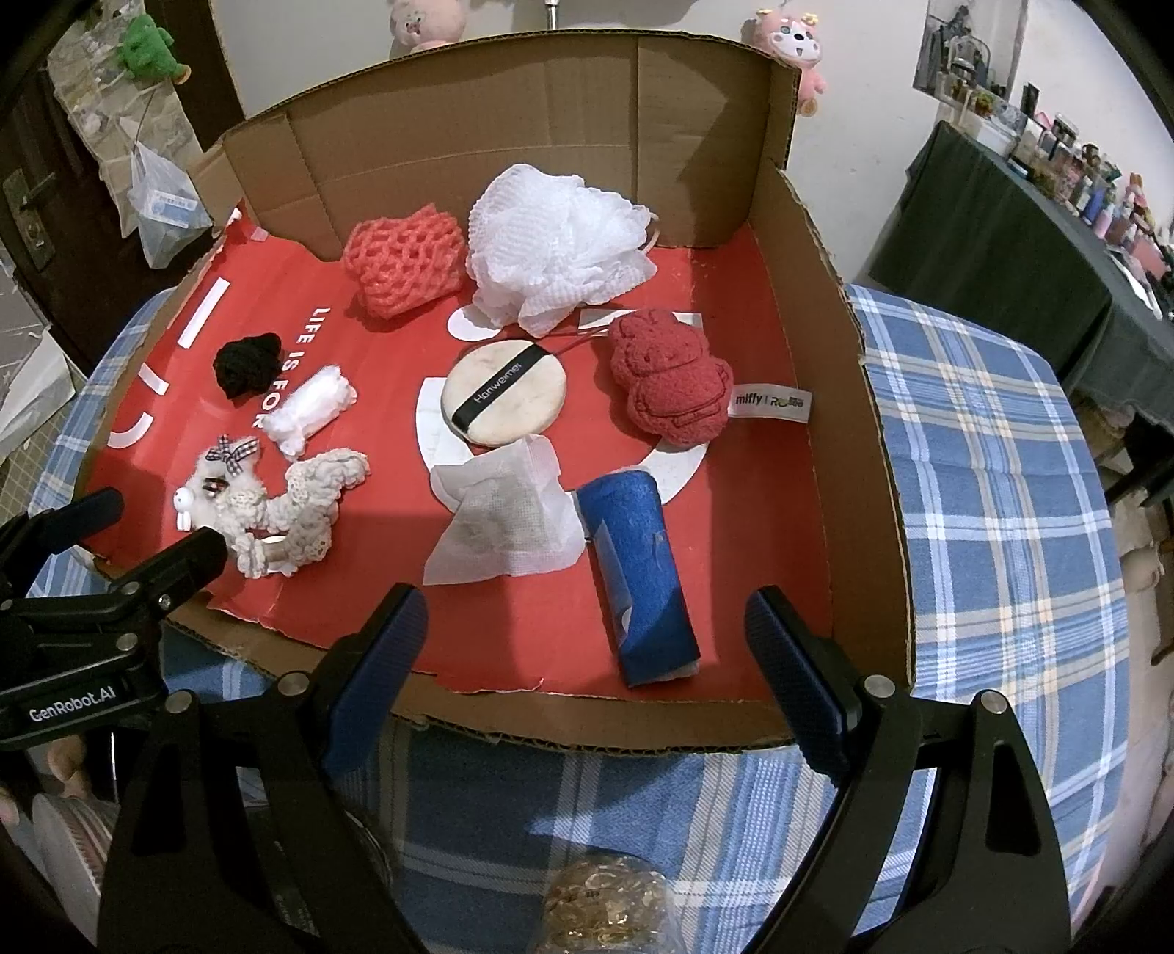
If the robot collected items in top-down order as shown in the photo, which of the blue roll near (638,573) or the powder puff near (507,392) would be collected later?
The blue roll
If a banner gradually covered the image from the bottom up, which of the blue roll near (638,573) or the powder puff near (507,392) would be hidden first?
The blue roll
